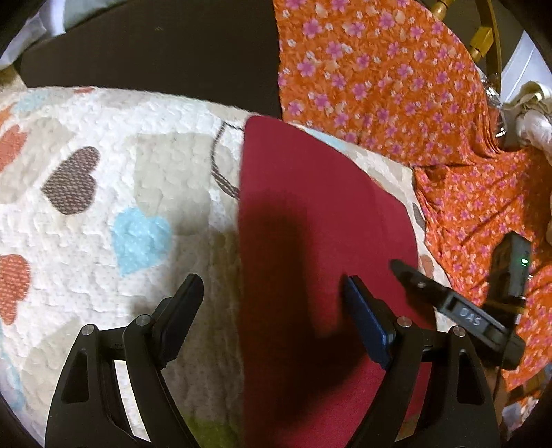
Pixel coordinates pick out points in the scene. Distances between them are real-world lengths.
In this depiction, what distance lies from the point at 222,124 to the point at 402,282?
26.1 centimetres

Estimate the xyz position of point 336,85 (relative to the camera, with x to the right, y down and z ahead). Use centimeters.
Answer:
(10.9, -24.6, 30.1)

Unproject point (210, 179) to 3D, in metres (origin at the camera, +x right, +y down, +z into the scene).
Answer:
(-0.058, -0.043, 0.187)

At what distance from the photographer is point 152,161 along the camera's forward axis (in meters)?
0.171

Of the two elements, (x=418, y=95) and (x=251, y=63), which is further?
(x=418, y=95)

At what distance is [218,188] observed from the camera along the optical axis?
0.610 feet

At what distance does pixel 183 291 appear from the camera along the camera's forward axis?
3.64 inches

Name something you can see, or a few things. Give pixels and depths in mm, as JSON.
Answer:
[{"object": "heart-print blanket", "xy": [104, 172], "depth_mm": 144}]

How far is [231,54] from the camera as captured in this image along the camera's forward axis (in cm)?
23.9

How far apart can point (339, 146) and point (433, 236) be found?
271mm

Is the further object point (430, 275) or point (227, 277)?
point (430, 275)

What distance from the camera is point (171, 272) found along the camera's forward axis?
13.3cm

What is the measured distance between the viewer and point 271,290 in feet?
0.359

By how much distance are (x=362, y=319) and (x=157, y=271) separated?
0.426 feet

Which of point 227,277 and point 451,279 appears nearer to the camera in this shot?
point 227,277

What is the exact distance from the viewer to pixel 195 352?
109 mm

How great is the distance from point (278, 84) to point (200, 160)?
8.37 inches

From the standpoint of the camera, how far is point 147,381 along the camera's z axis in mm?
40
